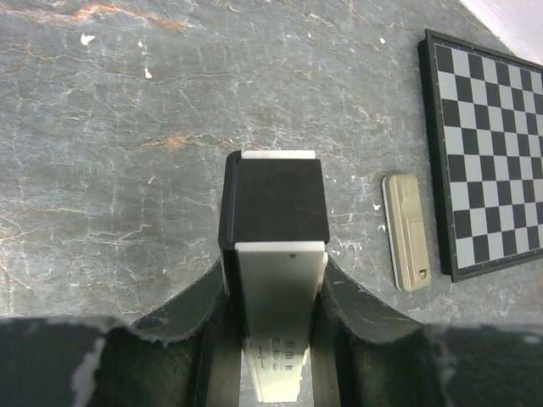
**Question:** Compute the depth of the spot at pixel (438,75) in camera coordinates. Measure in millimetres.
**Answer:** Around 453 millimetres.

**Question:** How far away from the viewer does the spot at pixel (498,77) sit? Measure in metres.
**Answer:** Around 0.526 metres.

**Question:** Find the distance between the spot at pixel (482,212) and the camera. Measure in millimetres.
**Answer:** Roughly 476 millimetres.

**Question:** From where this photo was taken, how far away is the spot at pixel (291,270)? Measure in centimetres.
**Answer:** 8.3 centimetres.

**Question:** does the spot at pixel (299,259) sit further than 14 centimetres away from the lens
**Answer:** No.

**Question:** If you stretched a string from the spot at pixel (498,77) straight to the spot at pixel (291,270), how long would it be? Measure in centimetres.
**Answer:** I get 58.8 centimetres.

